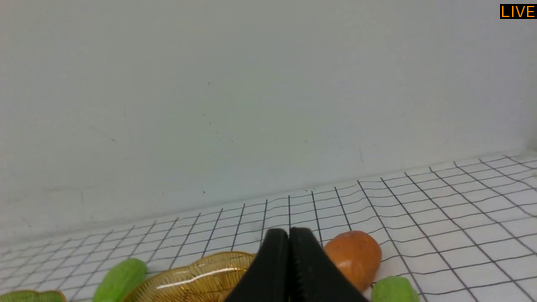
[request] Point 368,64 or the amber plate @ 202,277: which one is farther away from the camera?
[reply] point 368,64
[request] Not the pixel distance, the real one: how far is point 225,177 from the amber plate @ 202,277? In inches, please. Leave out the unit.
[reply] 13.2
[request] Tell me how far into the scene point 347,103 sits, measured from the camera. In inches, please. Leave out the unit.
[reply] 29.8
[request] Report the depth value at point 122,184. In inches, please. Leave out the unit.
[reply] 32.2
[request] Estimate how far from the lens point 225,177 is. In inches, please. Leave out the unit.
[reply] 32.1
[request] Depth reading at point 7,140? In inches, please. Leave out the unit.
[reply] 30.6
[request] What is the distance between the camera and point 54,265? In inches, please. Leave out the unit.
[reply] 28.2
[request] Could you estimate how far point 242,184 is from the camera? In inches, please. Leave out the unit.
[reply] 32.3
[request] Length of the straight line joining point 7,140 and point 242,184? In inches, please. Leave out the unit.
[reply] 19.2
